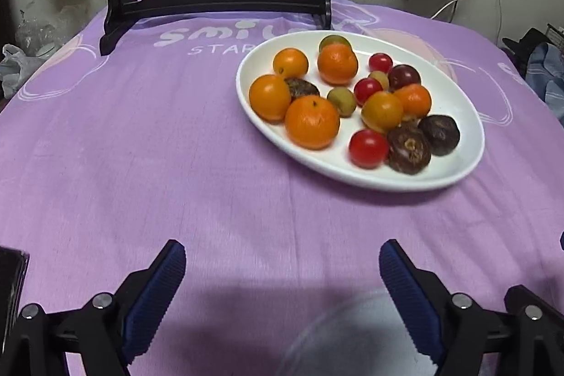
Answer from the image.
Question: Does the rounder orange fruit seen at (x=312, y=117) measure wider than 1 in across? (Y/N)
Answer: Y

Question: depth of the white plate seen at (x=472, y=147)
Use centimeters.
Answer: The white plate seen at (x=472, y=147) sits about 21.9 cm away.

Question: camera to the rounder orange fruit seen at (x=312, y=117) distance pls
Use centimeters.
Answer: It's roughly 20.9 cm from the lens.

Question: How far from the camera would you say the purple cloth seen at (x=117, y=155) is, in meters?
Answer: It's 0.215 m away.

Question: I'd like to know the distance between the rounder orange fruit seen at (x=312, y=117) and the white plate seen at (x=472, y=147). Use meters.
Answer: 0.157 m

